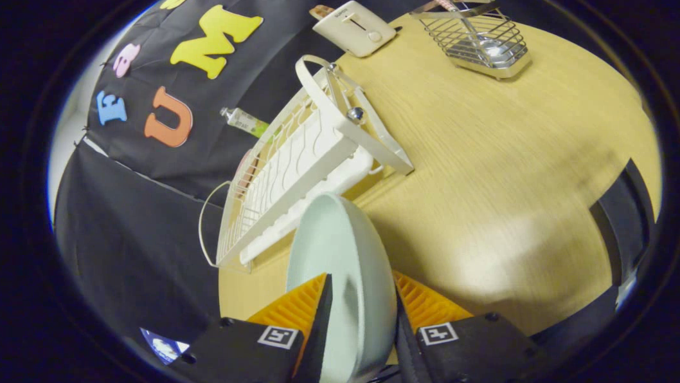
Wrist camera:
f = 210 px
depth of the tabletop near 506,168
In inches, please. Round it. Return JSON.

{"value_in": 4}

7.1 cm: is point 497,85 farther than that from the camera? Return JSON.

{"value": true}

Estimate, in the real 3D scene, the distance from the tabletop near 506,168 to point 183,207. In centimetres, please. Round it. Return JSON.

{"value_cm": 129}

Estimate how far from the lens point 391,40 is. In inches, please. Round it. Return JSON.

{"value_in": 15}

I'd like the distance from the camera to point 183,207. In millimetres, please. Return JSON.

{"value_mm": 909}

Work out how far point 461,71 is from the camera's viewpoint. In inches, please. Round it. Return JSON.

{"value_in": 7}

